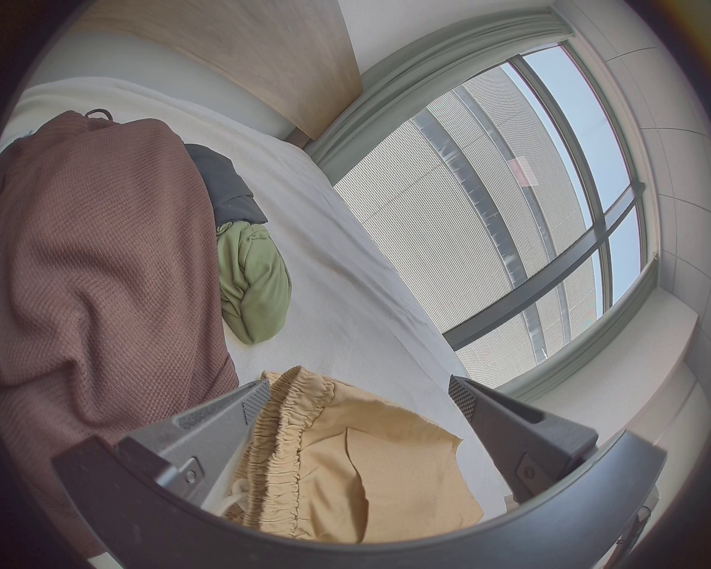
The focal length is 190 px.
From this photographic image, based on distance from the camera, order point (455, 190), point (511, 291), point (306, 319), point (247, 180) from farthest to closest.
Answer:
point (511, 291), point (455, 190), point (247, 180), point (306, 319)

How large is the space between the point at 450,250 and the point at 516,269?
1.843 ft

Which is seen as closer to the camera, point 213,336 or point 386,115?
point 213,336

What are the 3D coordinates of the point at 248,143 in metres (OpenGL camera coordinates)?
(-0.268, 0.359, -0.379)

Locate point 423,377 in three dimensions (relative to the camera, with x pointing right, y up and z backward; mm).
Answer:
(181, -243, -459)

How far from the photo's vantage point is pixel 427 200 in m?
1.036

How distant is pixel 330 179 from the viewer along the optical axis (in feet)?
3.203

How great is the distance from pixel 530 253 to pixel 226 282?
5.437ft

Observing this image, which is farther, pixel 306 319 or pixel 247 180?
pixel 247 180

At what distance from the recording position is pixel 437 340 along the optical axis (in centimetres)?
94.1

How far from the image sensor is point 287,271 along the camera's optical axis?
0.227 m

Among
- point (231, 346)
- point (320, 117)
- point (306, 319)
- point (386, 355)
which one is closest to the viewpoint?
point (231, 346)

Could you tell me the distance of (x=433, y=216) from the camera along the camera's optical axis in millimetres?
1073

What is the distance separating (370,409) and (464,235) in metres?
1.235

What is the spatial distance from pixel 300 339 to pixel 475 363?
1.618 m

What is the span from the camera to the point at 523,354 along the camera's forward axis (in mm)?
1231

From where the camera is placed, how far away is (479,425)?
0.060 m

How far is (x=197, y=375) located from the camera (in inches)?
3.96

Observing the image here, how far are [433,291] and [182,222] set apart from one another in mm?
1346

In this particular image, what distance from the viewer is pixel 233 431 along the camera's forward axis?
5.5cm

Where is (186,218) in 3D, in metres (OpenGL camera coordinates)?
(-0.132, 0.053, -0.116)

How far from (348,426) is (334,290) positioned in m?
0.234
